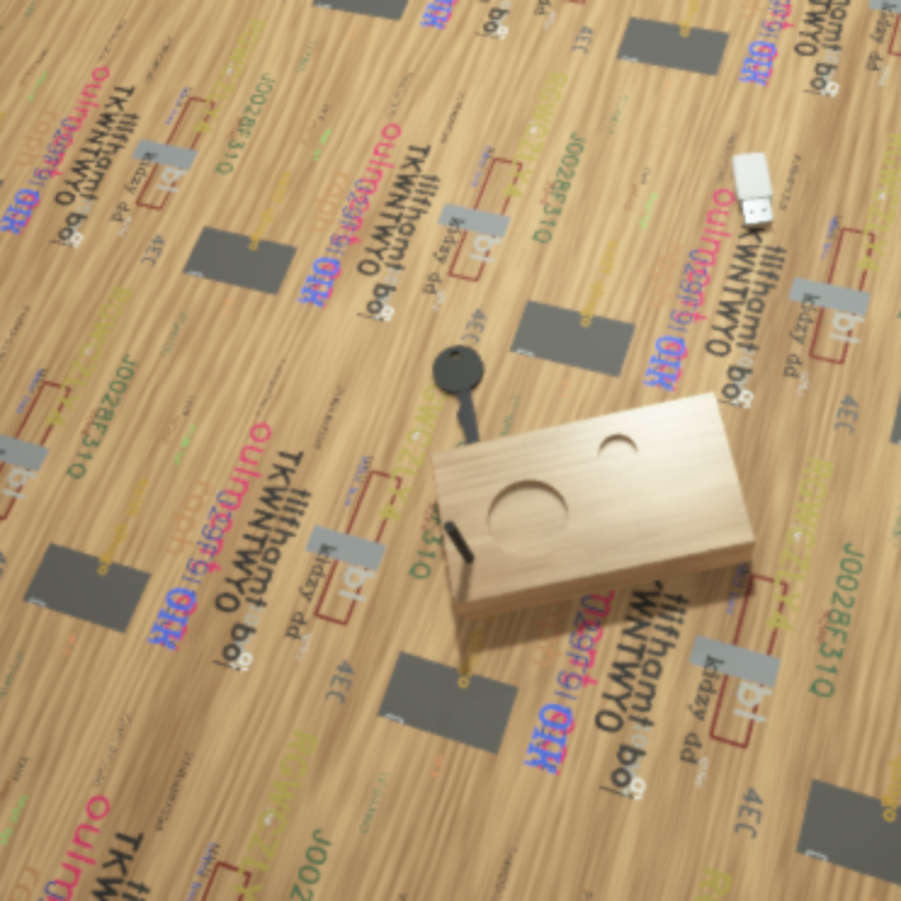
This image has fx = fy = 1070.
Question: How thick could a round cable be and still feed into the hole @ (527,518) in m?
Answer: 0.032

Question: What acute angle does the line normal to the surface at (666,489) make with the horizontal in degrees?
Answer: 90

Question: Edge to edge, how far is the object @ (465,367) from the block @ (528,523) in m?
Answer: 0.005

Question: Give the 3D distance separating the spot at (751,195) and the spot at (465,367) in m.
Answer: 0.148

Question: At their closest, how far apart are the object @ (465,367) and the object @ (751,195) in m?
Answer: 0.131

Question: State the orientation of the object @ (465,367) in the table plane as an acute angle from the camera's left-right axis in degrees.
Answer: 72

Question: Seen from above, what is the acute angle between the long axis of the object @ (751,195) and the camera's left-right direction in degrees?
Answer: 88

